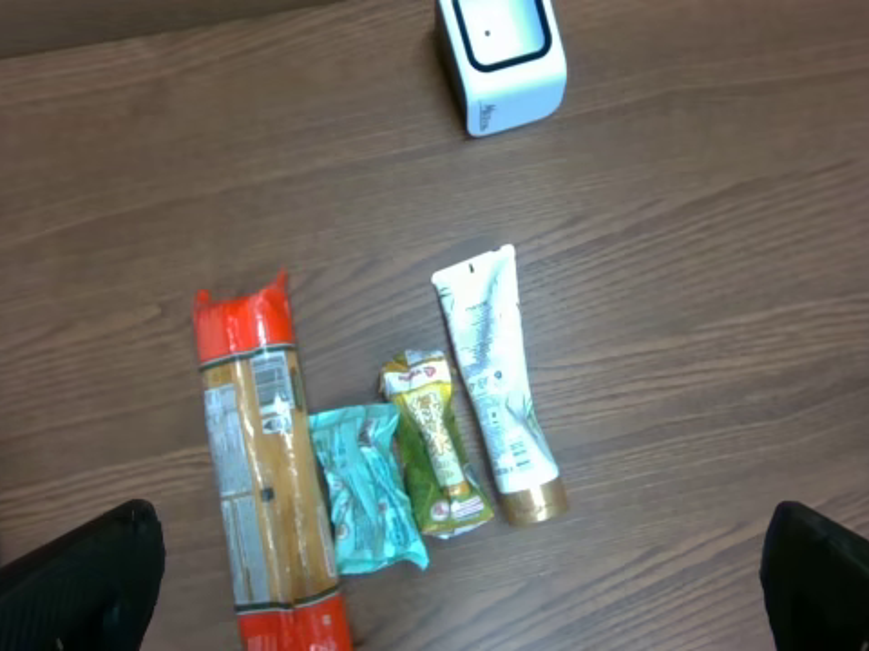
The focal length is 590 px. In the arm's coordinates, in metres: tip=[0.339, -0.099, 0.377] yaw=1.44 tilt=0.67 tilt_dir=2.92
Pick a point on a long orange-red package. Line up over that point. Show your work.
Long orange-red package: pixel (288, 599)
Spot straight below the gripper: (416, 470)
Offset right in the picture ≈ -0.087 m
Offset up in the picture ≈ -0.088 m
Picture right, in the arm's axes = (cos(yaw), sin(yaw)) = (cos(1.44), sin(1.44)) = (0.130, 0.991)
Picture up, in the arm's axes = (-sin(yaw), cos(yaw)) = (-0.991, 0.130)
Move = offset right × picture right + offset up × picture up = -0.087 × (0.130, 0.991) + (-0.088) × (-0.991, 0.130) = (0.076, -0.098) m
New position = tip + move = (0.339, -0.099) + (0.076, -0.098) = (0.415, -0.197) m
Length of the move = √(0.076² + (-0.098)²) = 0.124 m
Lined up before the move (within 0.02 m)? 0.124 ≥ 0.02, so no
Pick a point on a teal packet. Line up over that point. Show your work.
Teal packet: pixel (352, 433)
Spot straight below the gripper: (416, 470)
Offset right in the picture ≈ -0.048 m
Offset up in the picture ≈ 0.027 m
Picture right, in the arm's axes = (cos(yaw), sin(yaw)) = (cos(1.44), sin(1.44)) = (0.130, 0.991)
Picture up, in the arm's axes = (-sin(yaw), cos(yaw)) = (-0.991, 0.130)
Move = offset right × picture right + offset up × picture up = -0.048 × (0.130, 0.991) + 0.027 × (-0.991, 0.130) = (-0.033, -0.044) m
New position = tip + move = (0.339, -0.099) + (-0.033, -0.044) = (0.306, -0.143) m
Length of the move = √((-0.033)² + (-0.044)²) = 0.055 m
Lined up before the move (within 0.02 m)? 0.055 ≥ 0.02, so no
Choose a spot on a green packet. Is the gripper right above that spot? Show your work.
Green packet: pixel (448, 500)
Spot straight below the gripper: (416, 470)
Offset right in the picture ≈ 0.023 m
Offset up in the picture ≈ -0.019 m
Picture right, in the arm's axes = (cos(yaw), sin(yaw)) = (cos(1.44), sin(1.44)) = (0.130, 0.991)
Picture up, in the arm's axes = (-sin(yaw), cos(yaw)) = (-0.991, 0.130)
Move = offset right × picture right + offset up × picture up = 0.023 × (0.130, 0.991) + (-0.019) × (-0.991, 0.130) = (0.022, 0.020) m
New position = tip + move = (0.339, -0.099) + (0.022, 0.020) = (0.361, -0.079) m
Length of the move = √(0.022² + 0.020²) = 0.030 m
Lined up (within 0.02 m)? 0.030 ≥ 0.02, so no
